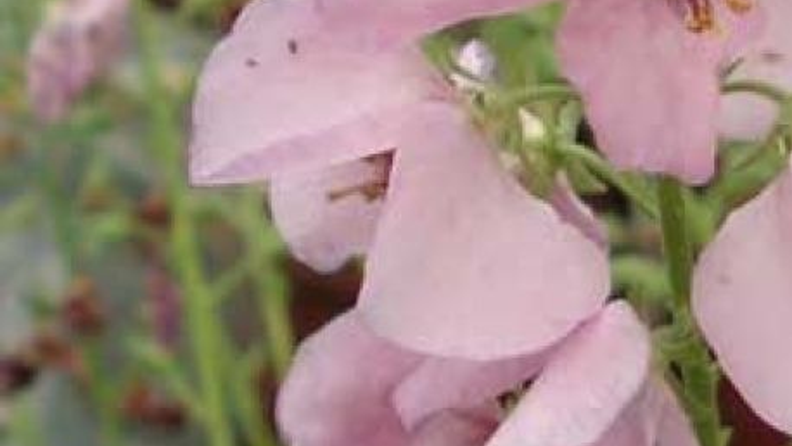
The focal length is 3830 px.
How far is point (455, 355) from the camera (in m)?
0.232
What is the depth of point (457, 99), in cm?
23.7
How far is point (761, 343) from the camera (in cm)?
23.7
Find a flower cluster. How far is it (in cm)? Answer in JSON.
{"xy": [659, 45], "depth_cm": 23.5}
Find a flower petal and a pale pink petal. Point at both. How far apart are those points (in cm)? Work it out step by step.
Flower petal: at (472, 253), depth ≈ 23.4 cm
Pale pink petal: at (787, 312), depth ≈ 23.7 cm
Offset in the image plane ≈ 1.9 cm
Depth offset = 23.7 - 23.4 = 0.3 cm
Straight-line distance = √(offset in the image plane² + depth offset²) = √(1.9² + 0.3²) = 1.9 cm
